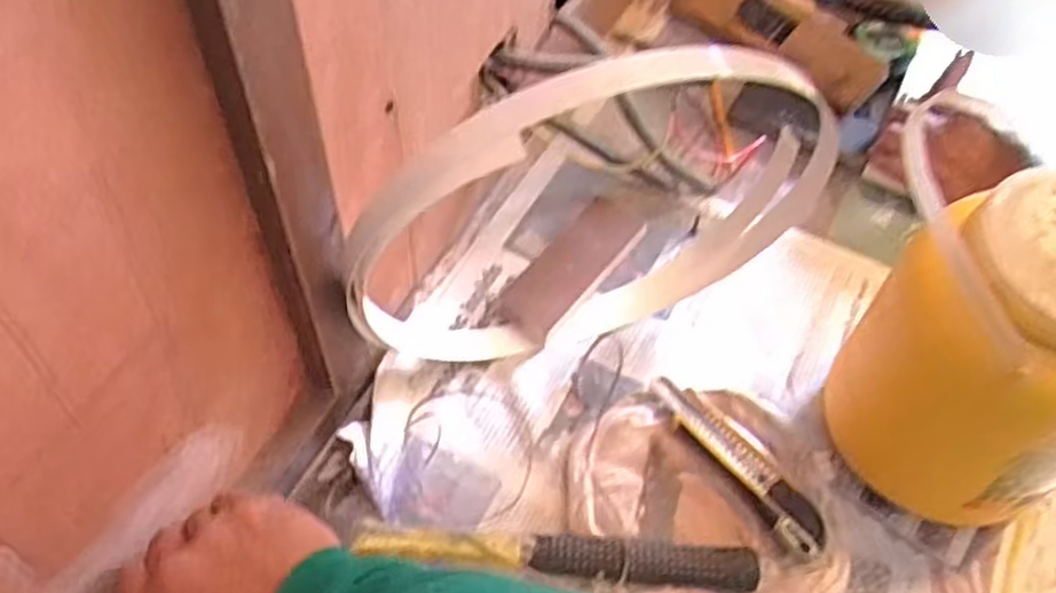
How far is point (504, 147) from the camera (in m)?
0.521
